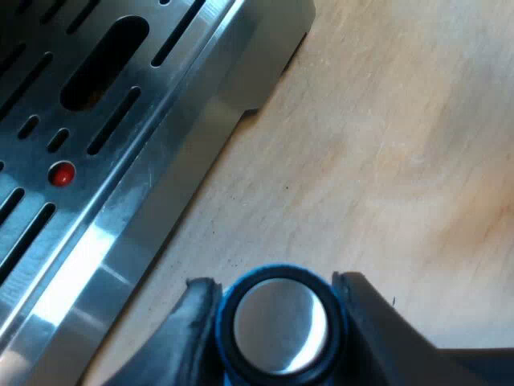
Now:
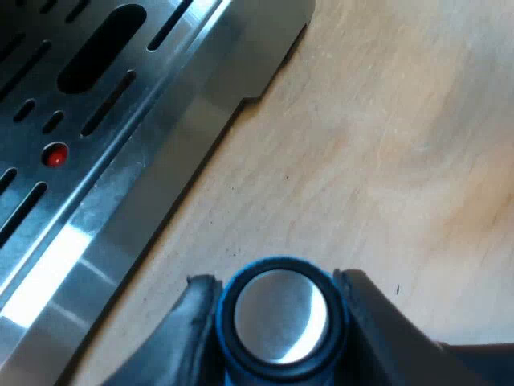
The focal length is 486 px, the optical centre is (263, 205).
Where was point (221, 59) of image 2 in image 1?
[224, 74]
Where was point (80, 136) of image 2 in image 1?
[87, 155]
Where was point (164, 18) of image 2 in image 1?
[167, 32]
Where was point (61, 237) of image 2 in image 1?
[71, 259]
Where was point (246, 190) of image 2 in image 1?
[247, 200]
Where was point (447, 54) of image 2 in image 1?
[445, 63]
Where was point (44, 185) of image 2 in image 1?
[52, 206]
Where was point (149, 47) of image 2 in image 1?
[153, 63]
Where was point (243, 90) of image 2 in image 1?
[245, 102]
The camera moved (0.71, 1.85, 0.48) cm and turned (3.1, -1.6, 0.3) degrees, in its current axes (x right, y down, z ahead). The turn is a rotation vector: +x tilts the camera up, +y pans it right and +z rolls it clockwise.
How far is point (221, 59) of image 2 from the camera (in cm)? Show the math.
Match in image 1: (224, 74)
Lens distortion: small
Corrected for the turn = (224, 74) rotated by (-3.1, 1.6, -0.3) degrees = (237, 102)
Shift in y = 102 − 59 = 43 px
Pixels from centre = 102 − 205 = -103 px
Depth = (focal length × move down − pixels from centre × move ahead) / shift = (486 × 1.85 − (-103) × 0.48) / 43 = (899.1 − (-49.44)) / 43 = 948.54 / 43 = 22.1 cm
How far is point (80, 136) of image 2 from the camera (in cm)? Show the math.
Match in image 1: (87, 155)
Lens distortion: small
Corrected for the turn = (87, 155) rotated by (-3.1, 1.6, -0.3) degrees = (103, 183)
Shift in y = 183 − 136 = 47 px
Pixels from centre = 183 − 205 = -22 px
Depth = (focal length × move down − pixels from centre × move ahead) / shift = (486 × 1.85 − (-22) × 0.48) / 47 = (899.1 − (-10.56)) / 47 = 909.66 / 47 = 19.4 cm
